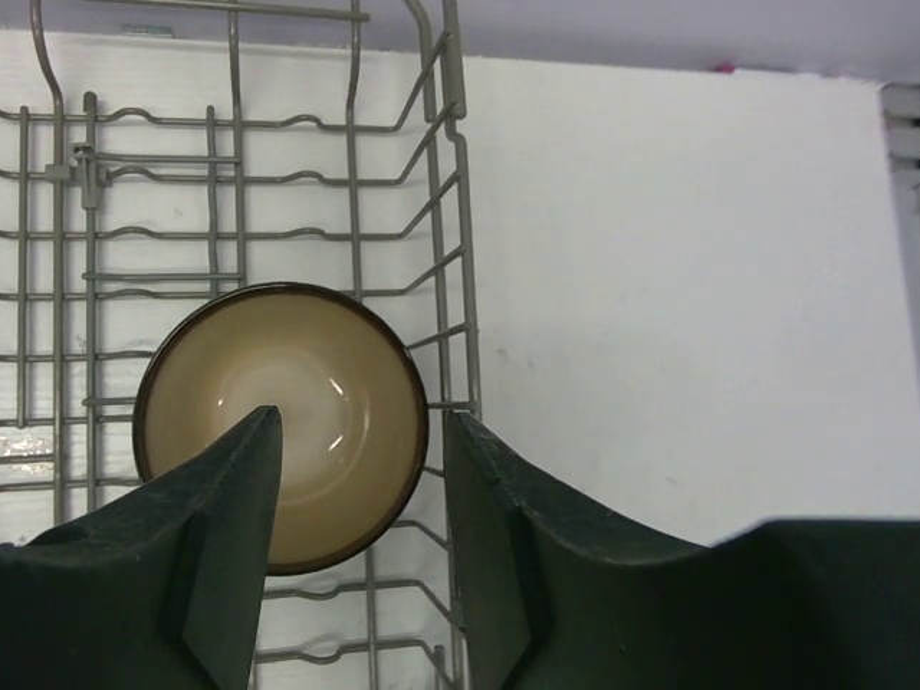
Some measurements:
Lateral shift needed to align the end effector with the dish rack near (56, 216)?
A. 14.5 cm to the right B. 14.5 cm to the left
B
How far into the scene is the dark brown bowl near (329, 388), counting from the camera?
A. 29.2 cm B. 15.7 cm
A
What's the lateral misalignment of the dark brown bowl near (329, 388) relative to the jaws (cm)?
1.7 cm to the left
